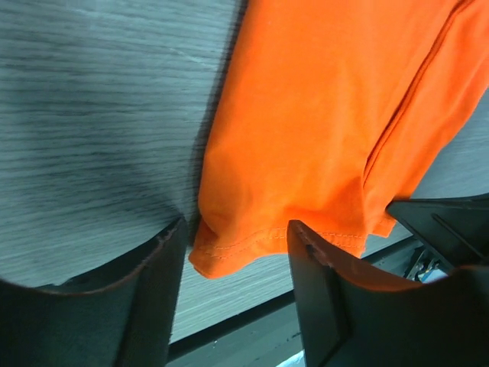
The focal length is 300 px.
am i left of the strongly saturated orange t-shirt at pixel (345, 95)
Yes or no?
yes

How much reach is still needed along the approach axis to get level with the strongly saturated orange t-shirt?
0.055 m

